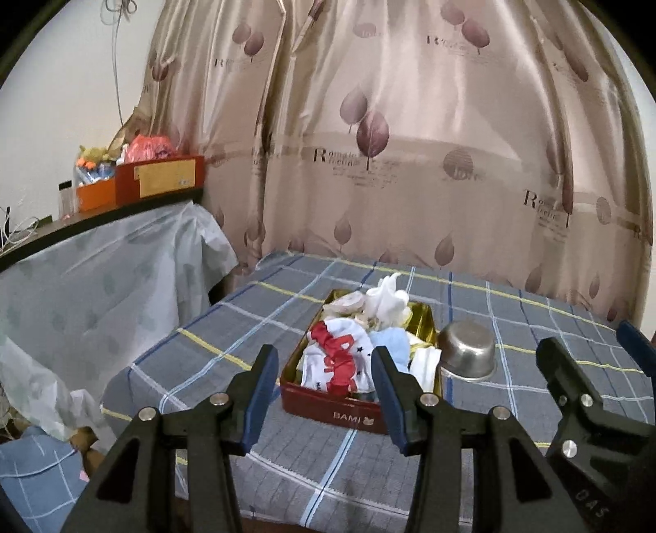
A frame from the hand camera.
**Which one is more in the foreground, the point at (x=529, y=326) or the point at (x=329, y=253)?**
point at (x=529, y=326)

**Tell me if the point at (x=503, y=176) is nearer to the camera than 26 centimeters. Answer yes or no.**
No

**Need depth of the point at (x=194, y=430) from the camera. In centimetres, please. Number only.**
5.9

**What's the z-distance of the point at (x=281, y=254) from the camera, in centimetres? Number only.**
72.9

**Need the closer of the point at (x=476, y=123) and the point at (x=218, y=155) to the camera.**
point at (x=476, y=123)

**How far from the point at (x=218, y=155) is the point at (x=329, y=253), in centimetres? Number only.**
53.2

